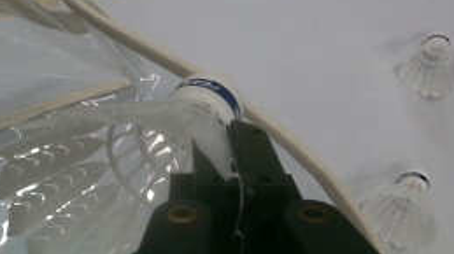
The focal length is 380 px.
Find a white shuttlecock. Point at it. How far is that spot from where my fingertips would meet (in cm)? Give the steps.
Where the fingertips would meet: pixel (222, 154), depth: about 11.4 cm
White shuttlecock: pixel (430, 72), depth: about 44.4 cm
Forward = object depth - fingertip depth = 44.4 - 11.4 = 33.0 cm
Right of the fingertips: about 27.3 cm
Down from the fingertips: about -7.5 cm
Straight-line distance = sqrt(forward^2 + right^2 + down^2) = sqrt(33.0^2 + 27.3^2 + (-7.5)^2) = 43.5 cm
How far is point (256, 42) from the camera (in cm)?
40.1
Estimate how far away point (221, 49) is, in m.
0.388
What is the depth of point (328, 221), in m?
0.069
